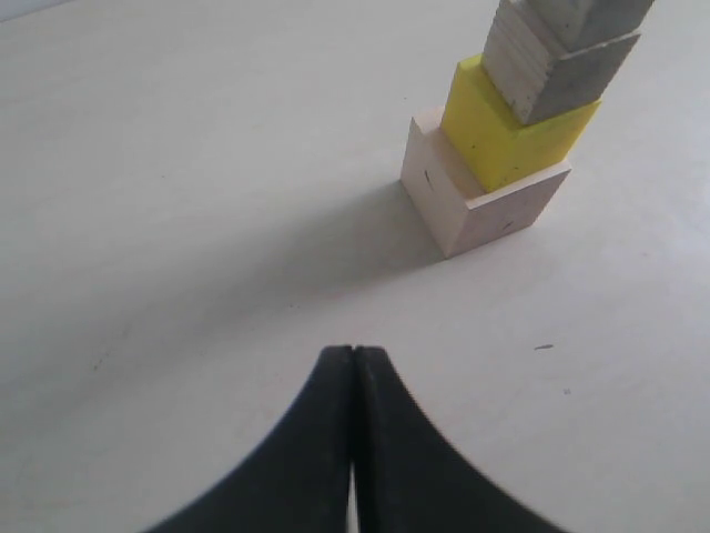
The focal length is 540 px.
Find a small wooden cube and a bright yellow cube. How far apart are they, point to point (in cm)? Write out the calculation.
Small wooden cube: at (464, 217), depth: about 35.7 cm
Bright yellow cube: at (504, 150), depth: about 31.1 cm
Offset in the image plane: about 3.8 cm
Depth offset = 35.7 - 31.1 = 4.6 cm
Distance = sqrt(offset in the image plane^2 + depth offset^2) = sqrt(3.8^2 + 4.6^2) = 6.0 cm
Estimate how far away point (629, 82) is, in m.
0.501
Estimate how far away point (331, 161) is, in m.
0.453
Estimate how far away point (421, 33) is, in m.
0.521
